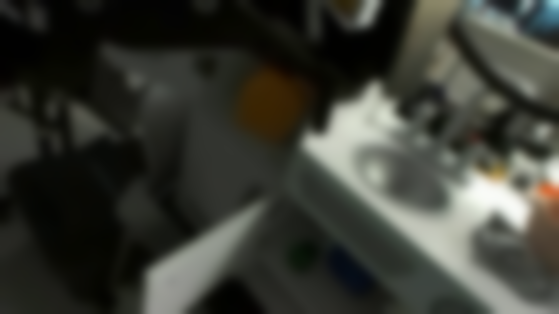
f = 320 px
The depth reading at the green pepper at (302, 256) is 601 millimeters.
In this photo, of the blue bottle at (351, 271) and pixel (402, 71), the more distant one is the blue bottle at (351, 271).
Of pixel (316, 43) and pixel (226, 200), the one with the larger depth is pixel (226, 200).
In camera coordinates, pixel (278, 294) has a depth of 676 millimeters.
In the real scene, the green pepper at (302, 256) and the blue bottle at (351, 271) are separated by 96 millimeters, point to point.
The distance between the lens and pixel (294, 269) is 604 millimeters.
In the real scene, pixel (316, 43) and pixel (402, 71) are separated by 29 millimeters, point to point.
